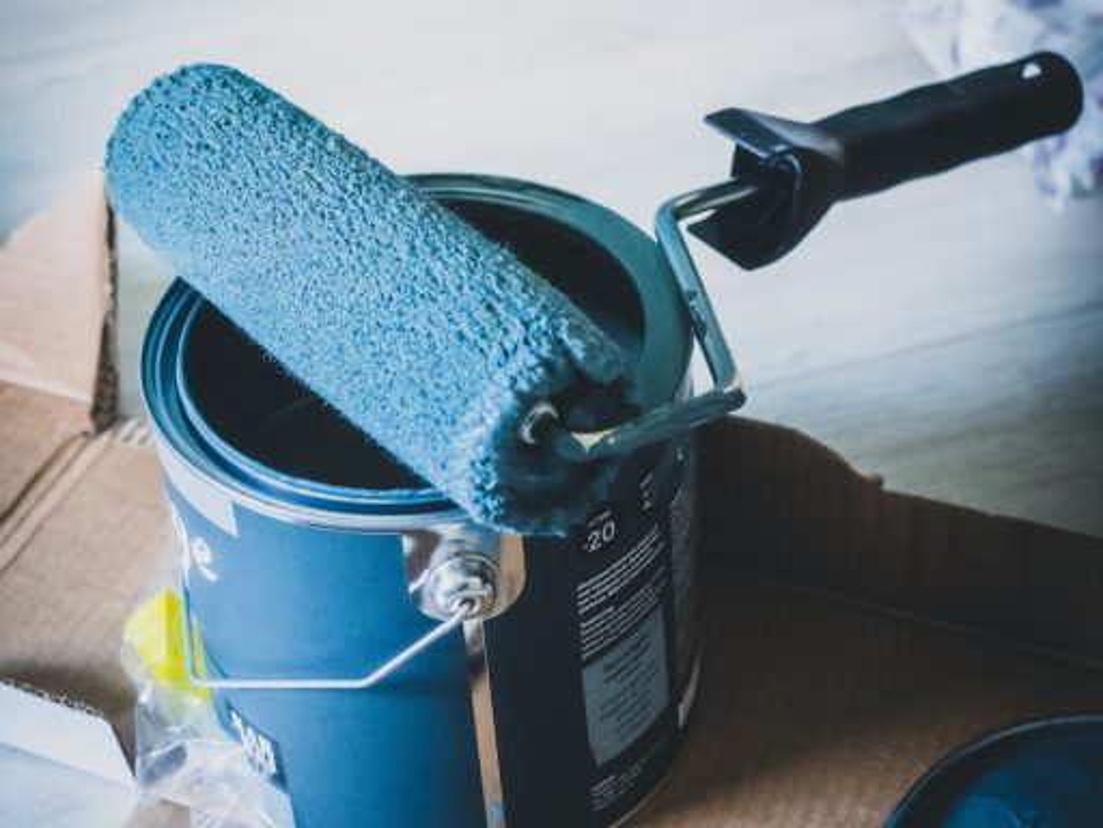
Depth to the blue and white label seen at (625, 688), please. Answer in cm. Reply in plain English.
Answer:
I'd estimate 75.3 cm.
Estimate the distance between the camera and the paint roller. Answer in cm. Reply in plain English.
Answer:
Roughly 66.3 cm.
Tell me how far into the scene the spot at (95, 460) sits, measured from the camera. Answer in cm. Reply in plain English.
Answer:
It's 92.8 cm away.
